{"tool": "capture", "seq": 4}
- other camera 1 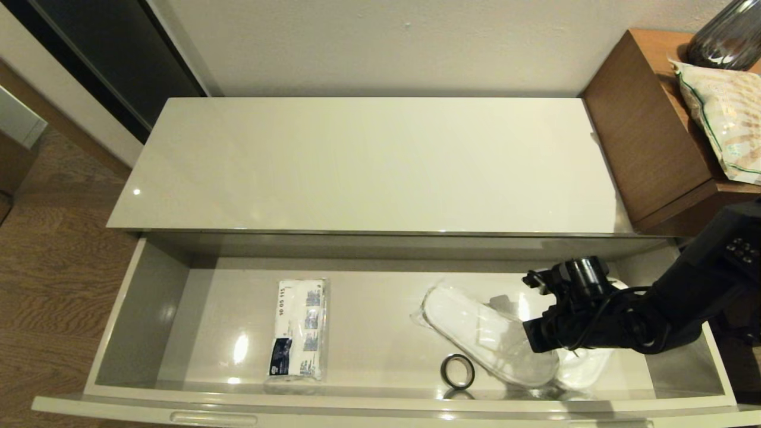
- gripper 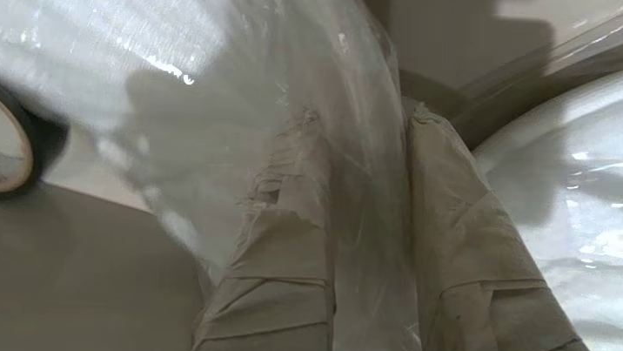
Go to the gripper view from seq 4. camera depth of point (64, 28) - 6.7 in.
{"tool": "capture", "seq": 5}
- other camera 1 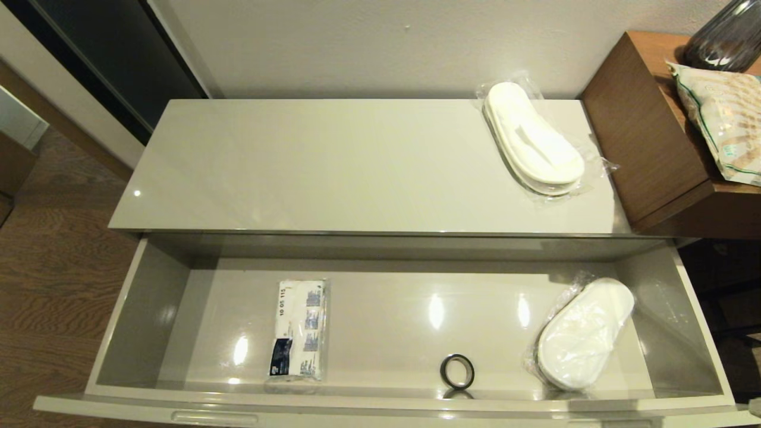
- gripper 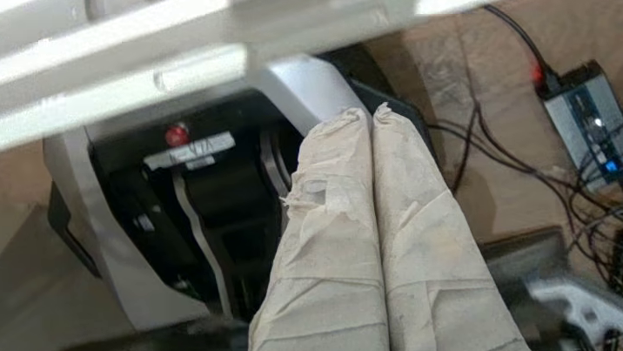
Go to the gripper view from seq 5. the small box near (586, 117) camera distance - 34.7 in.
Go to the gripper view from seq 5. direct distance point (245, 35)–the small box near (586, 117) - 29.9 in.
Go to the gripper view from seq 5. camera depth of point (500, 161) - 38.9 in.
